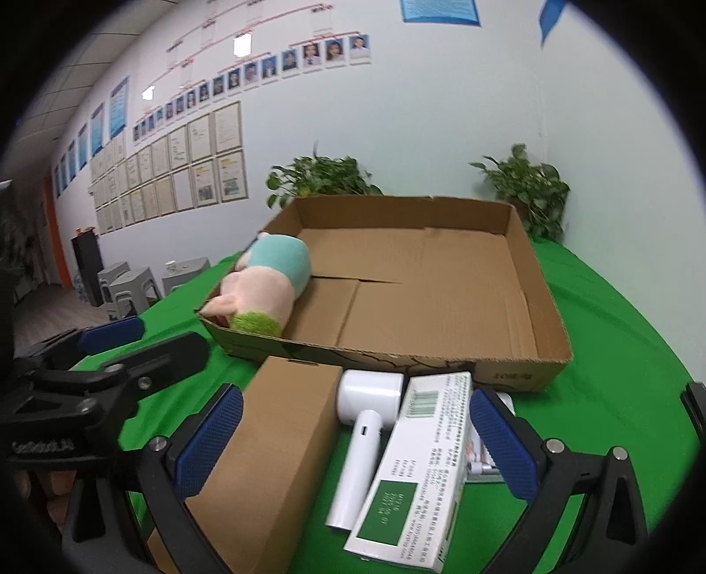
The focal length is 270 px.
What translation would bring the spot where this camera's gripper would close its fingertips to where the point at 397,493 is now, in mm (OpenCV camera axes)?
(27, 90, 20)

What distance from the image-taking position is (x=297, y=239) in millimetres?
381

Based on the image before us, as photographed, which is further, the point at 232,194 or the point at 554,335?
the point at 232,194

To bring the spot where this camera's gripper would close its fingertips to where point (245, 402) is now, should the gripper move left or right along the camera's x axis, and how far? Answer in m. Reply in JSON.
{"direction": "left", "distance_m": 0.094}

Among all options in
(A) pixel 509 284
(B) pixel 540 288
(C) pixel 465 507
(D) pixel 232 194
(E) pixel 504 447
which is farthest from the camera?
(D) pixel 232 194

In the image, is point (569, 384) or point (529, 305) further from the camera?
point (529, 305)

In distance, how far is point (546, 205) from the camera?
30.87 inches

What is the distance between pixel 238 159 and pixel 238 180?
13.4 centimetres

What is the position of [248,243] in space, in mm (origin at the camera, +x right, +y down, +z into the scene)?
(-672, -386, 1562)

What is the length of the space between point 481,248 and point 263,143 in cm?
133.4

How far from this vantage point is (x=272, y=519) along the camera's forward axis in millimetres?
120

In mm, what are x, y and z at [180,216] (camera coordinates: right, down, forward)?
(-1271, -648, 1586)

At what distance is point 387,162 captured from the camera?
1161 millimetres

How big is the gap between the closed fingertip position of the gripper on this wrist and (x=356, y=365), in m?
0.145

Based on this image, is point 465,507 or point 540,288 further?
point 540,288

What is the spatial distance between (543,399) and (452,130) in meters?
1.208

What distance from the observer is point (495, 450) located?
79 millimetres

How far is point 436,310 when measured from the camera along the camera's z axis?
36.0 centimetres

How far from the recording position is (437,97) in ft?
3.066

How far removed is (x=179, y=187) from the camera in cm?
147.6

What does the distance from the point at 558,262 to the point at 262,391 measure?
2.743 feet

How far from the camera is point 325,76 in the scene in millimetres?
987

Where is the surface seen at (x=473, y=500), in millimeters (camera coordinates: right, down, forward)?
(96, 159, 165)

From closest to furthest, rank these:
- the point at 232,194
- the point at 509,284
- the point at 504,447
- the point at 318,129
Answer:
1. the point at 504,447
2. the point at 509,284
3. the point at 318,129
4. the point at 232,194

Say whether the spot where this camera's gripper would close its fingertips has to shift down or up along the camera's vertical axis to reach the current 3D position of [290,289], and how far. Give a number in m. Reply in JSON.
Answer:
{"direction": "up", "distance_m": 0.057}

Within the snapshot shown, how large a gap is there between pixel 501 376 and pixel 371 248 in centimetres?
31.8

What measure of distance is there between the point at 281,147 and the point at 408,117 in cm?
67.1
